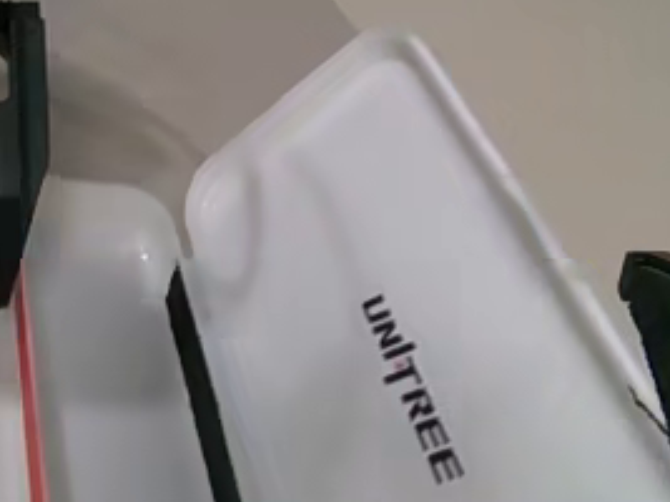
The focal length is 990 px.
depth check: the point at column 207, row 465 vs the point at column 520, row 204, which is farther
the point at column 207, row 465
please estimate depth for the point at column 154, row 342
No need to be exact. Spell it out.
twenty-eight centimetres
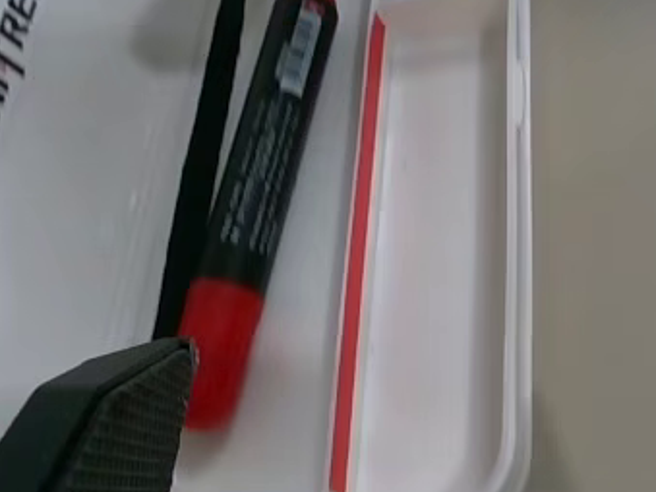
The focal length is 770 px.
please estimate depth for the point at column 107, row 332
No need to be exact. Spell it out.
sixteen centimetres
